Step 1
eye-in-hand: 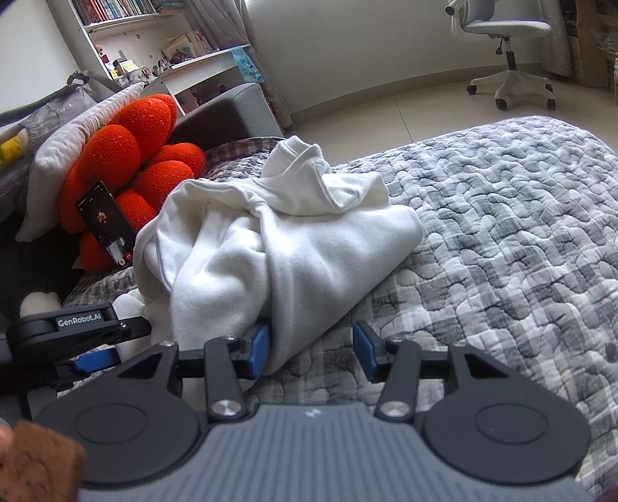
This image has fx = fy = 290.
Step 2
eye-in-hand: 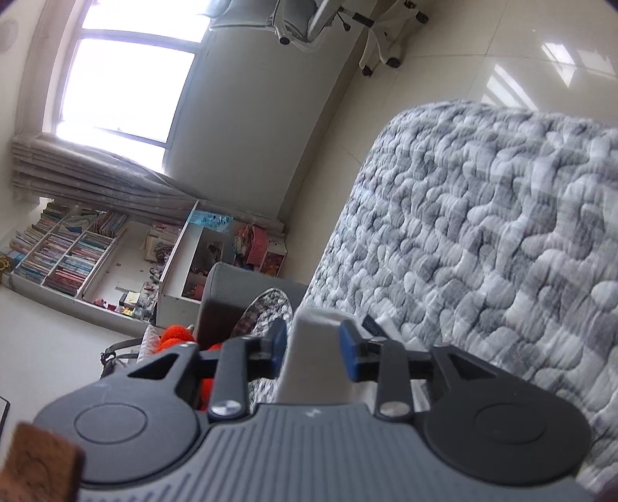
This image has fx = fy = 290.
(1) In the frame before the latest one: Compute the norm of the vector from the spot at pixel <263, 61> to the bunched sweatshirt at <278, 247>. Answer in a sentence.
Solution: Between the spot at pixel <263, 61> and the bunched sweatshirt at <278, 247>, the distance is 83.0 in.
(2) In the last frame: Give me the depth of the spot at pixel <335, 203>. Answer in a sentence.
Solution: The z-distance from the camera to the spot at pixel <335, 203> is 58.8 in.
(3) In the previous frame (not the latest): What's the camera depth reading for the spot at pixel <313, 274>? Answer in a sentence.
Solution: The range from the camera to the spot at pixel <313, 274> is 5.6 in.
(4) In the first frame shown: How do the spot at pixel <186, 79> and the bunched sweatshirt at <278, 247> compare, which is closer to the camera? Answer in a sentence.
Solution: In the depth comparison of the spot at pixel <186, 79> and the bunched sweatshirt at <278, 247>, the closer one is the bunched sweatshirt at <278, 247>.
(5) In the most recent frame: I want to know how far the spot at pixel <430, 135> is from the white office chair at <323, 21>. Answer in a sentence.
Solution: In the real scene, the spot at pixel <430, 135> and the white office chair at <323, 21> are separated by 52.6 in, point to point.
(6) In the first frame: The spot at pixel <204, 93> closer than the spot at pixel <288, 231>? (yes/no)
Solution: no
